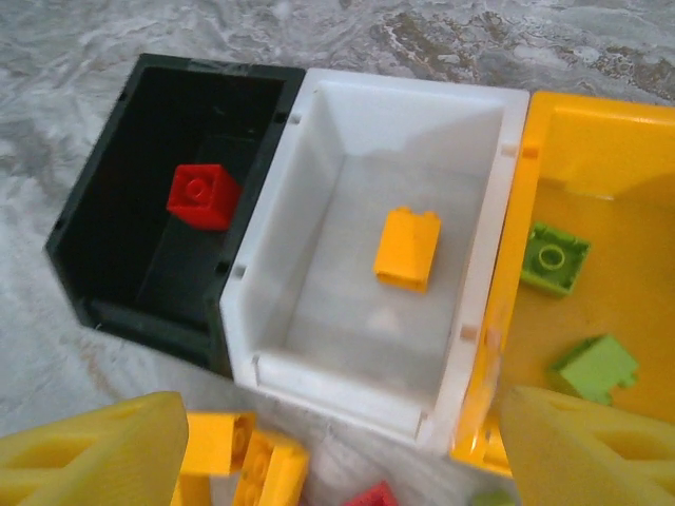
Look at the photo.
(1) A box must be placed so both the red lego at column 204, row 196 and the orange lego at column 407, row 249 are to its left in the image. Which one should it sit just beside, the orange lego at column 407, row 249 or the red lego at column 204, row 196?
Solution: the orange lego
(2) Should a centred tool travel away from or towards the right side of the frame to grab the red lego at column 204, row 196?
Solution: away from
(3) Mirror this picture across its horizontal midline: is the orange-yellow bin at column 622, row 295 now left or right of centre?
Solution: right
